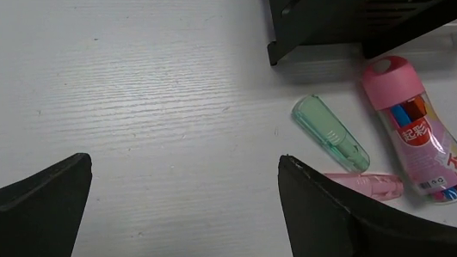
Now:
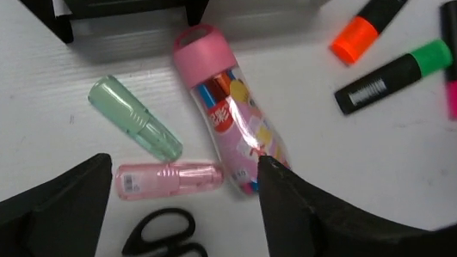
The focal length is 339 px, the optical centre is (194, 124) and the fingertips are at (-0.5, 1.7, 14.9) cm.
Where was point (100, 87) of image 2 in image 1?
[306, 104]
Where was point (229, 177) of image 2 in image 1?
[414, 186]
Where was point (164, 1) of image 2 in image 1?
[356, 36]
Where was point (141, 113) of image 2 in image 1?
[339, 128]
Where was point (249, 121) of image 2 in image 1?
[443, 136]
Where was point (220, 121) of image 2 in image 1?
[418, 135]
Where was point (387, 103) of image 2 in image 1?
out of view
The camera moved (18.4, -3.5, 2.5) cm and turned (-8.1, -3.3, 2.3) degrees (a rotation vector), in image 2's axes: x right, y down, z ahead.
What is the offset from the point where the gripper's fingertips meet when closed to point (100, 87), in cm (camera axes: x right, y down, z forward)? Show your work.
In image 1: (306, 104)
Lens distortion: small
With the camera's turn undone = (306, 104) rotated by (8.1, 3.3, -2.3) degrees = (329, 49)
Disparity in x = 329 - 100 = 229 px
Pixels from centre = 329 - 194 = 135 px
Depth = (focal length · move right - pixels from centre · move ahead) / disparity = (339 · 18.4 - 135 · 2.5) / 229 = (6237.6 - 337.5) / 229 = 5900.1 / 229 = 25.8 cm
Right of the camera = (x - centre x) · depth / focal length = (100 - 194) · 25.8 / 339 = -7.2 cm
Down from the camera = (y - centre y) · depth / focal length = (87 - 124) · 25.8 / 339 = -2.8 cm
Offset = (right, down, depth) - fingertips = (-7.2, -2.8, 25.8) - (-0.5, 1.7, 14.9) = (-6.7, -4.5, 10.9) cm
Between the fingers? no
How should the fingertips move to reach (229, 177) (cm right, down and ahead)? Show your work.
In image 1: (414, 186)
Lens distortion: small
With the camera's turn undone = (414, 186) rotated by (8.1, 3.3, -2.3) degrees = (441, 129)
Disparity in x = 441 - 229 = 212 px
Pixels from centre = 441 - 194 = 247 px
Depth = (focal length · move right - pixels from centre · move ahead) / disparity = (339 · 18.4 - 247 · 2.5) / 212 = (6237.6 - 617.5) / 212 = 5620.1 / 212 = 26.5 cm
Right of the camera = (x - centre x) · depth / focal length = (229 - 194) · 26.5 / 339 = 2.7 cm
Down from the camera = (y - centre y) · depth / focal length = (177 - 124) · 26.5 / 339 = 4.1 cm
Offset = (right, down, depth) - fingertips = (2.7, 4.1, 26.5) - (-0.5, 1.7, 14.9) = (3.2, 2.4, 11.6) cm
Between the fingers? no
